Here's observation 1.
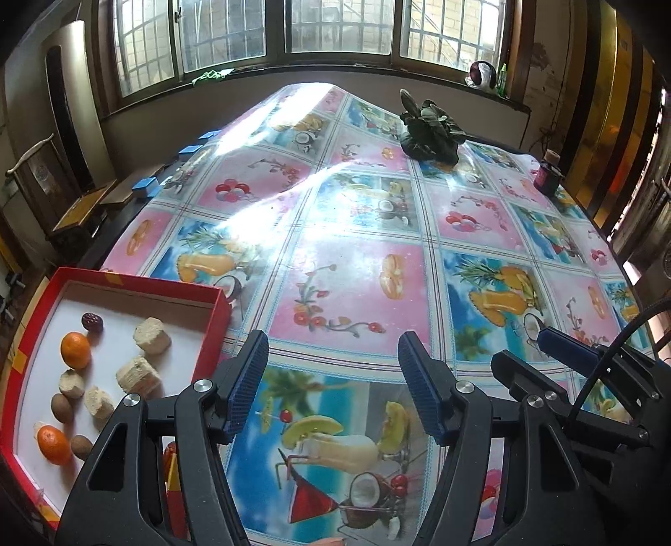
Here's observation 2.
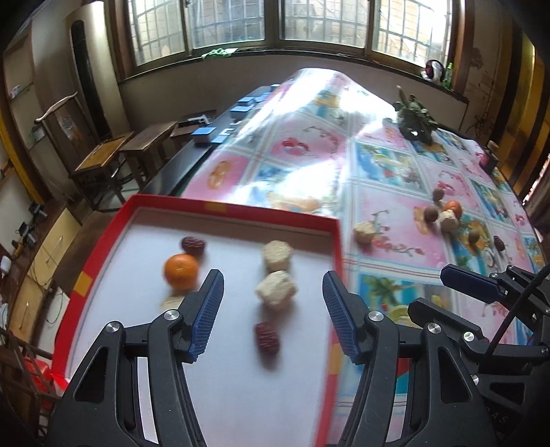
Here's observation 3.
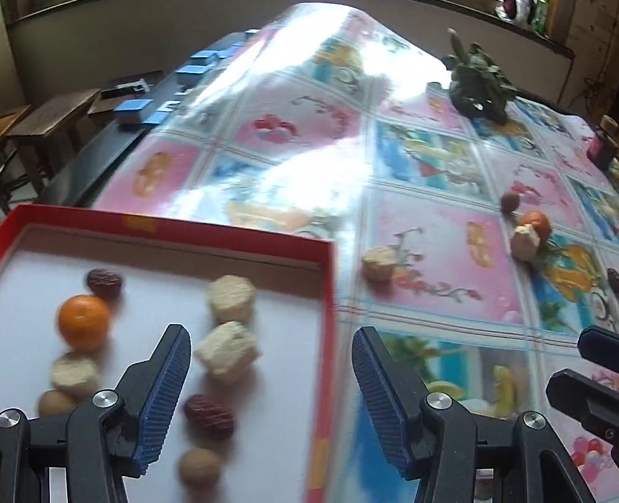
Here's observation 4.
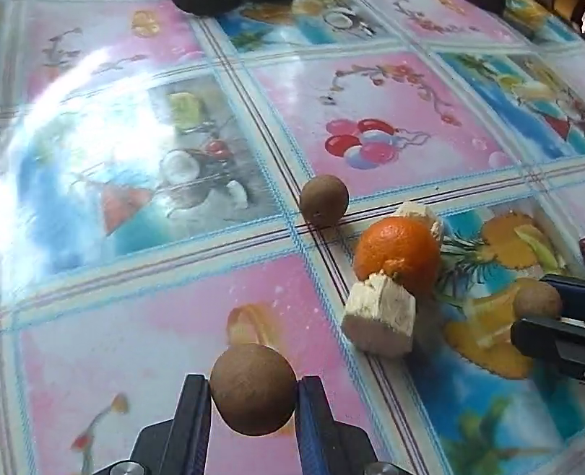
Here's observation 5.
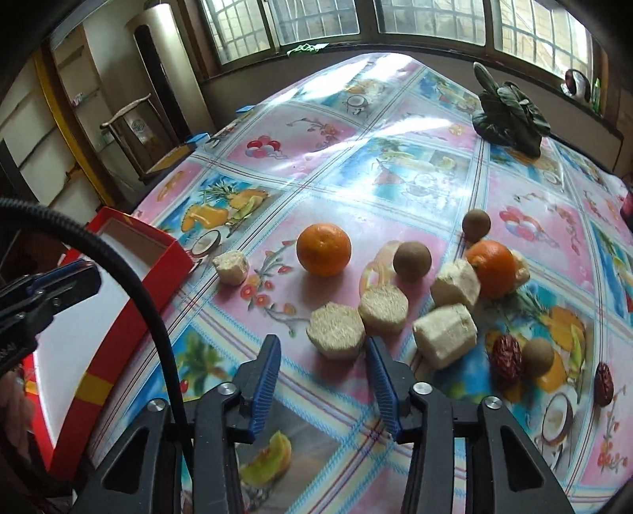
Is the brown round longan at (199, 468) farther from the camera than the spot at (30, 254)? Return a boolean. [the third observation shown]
False

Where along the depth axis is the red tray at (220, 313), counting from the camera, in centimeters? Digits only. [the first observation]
17.8

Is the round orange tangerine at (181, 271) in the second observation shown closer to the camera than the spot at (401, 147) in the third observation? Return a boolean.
True

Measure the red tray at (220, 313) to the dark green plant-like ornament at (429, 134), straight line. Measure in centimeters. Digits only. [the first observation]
44.2

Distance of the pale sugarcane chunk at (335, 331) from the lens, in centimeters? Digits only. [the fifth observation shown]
11.7

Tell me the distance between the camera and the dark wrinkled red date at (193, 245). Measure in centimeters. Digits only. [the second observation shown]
20.0

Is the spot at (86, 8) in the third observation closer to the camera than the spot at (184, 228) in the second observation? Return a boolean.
False

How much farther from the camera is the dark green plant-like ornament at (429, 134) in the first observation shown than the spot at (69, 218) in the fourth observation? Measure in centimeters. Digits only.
20.1

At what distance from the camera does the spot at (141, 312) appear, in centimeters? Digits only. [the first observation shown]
18.8

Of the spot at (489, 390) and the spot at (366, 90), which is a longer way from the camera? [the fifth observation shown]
spot at (366, 90)

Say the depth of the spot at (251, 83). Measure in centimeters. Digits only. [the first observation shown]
100.5

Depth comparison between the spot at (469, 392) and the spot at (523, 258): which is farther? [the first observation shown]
spot at (523, 258)

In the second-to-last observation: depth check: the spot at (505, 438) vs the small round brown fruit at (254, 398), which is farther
spot at (505, 438)

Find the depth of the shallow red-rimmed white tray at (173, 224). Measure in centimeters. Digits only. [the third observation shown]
22.1

